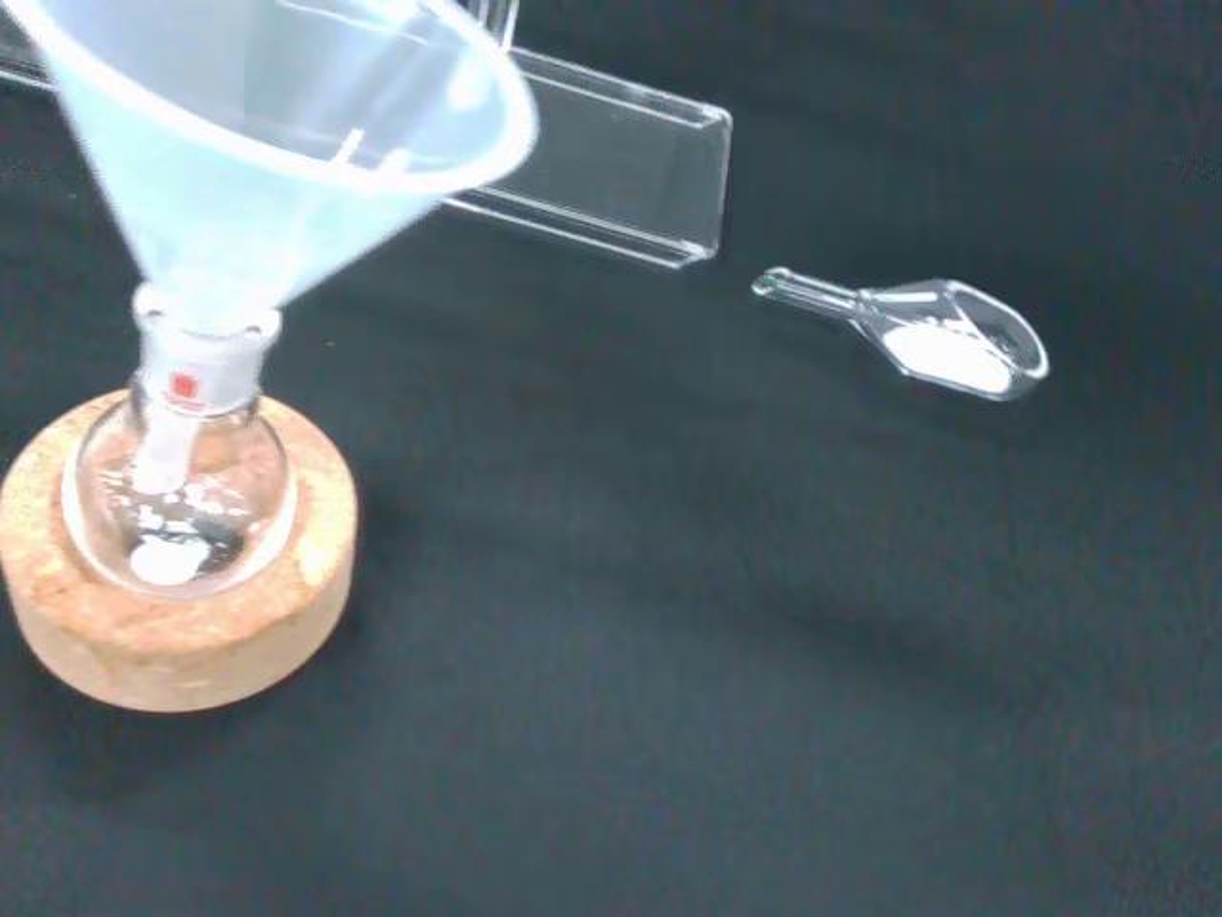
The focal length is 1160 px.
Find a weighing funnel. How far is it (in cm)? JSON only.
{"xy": [928, 339], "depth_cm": 41.2}
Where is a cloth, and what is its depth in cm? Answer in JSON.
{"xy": [669, 669], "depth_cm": 31.5}
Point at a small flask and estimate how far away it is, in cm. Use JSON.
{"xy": [178, 501], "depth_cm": 25.0}
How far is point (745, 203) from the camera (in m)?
0.46
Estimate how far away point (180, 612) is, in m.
0.26
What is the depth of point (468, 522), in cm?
32.9
